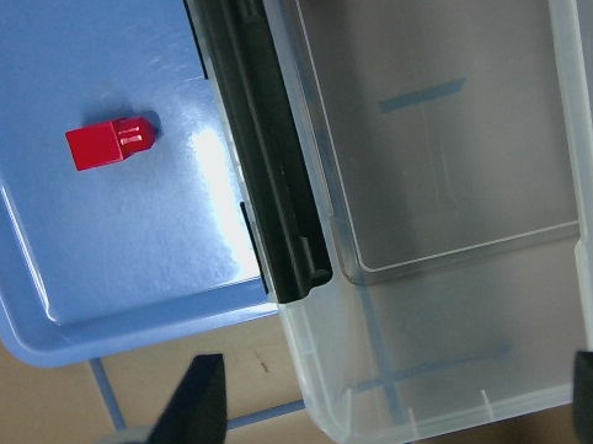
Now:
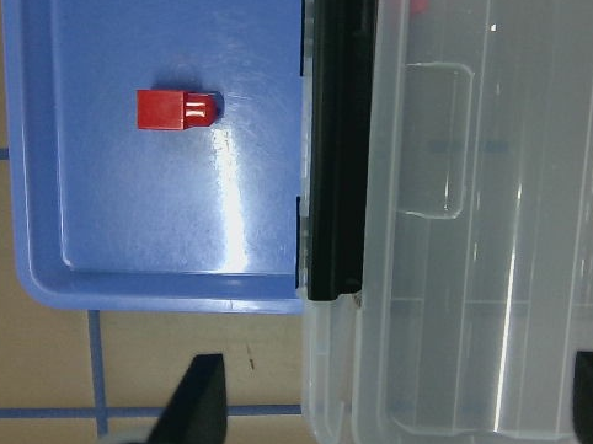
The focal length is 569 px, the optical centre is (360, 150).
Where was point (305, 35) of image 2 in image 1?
[197, 34]
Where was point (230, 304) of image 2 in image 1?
[226, 317]
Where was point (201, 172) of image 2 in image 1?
[158, 196]
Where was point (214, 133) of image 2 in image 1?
[160, 152]
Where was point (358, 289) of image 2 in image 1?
[329, 278]
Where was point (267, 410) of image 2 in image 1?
[293, 406]
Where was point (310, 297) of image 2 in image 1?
[279, 300]
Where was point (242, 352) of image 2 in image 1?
[251, 359]
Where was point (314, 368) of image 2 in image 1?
[306, 367]
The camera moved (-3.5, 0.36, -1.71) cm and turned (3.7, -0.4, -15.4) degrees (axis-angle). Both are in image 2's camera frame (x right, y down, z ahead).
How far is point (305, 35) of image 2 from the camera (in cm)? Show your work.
In image 1: (197, 34)
Lens distortion: small
With the camera's turn undone = (197, 34) rotated by (-3.7, 0.4, 15.4) degrees = (235, 34)
Disparity in x = 235 - 305 = -70 px
Pixels from centre = 235 - 360 = -125 px
Depth = (focal length × move right - pixels from centre × move ahead) / disparity = (569 × (-3.5) - (-125) × (-1.71)) / (-70) = (-1991.5 - 213.75) / (-70) = -2205.25 / (-70) = 31.5 cm
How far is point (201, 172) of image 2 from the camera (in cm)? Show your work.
In image 1: (158, 196)
Lens distortion: small
With the camera's turn undone = (158, 196) rotated by (-3.7, 0.4, 15.4) degrees = (152, 178)
Disparity in x = 152 - 201 = -49 px
Pixels from centre = 152 - 360 = -208 px
Depth = (focal length × move right - pixels from centre × move ahead) / disparity = (569 × (-3.5) - (-208) × (-1.71)) / (-49) = (-1991.5 - 355.68) / (-49) = -2347.18 / (-49) = 47.9 cm
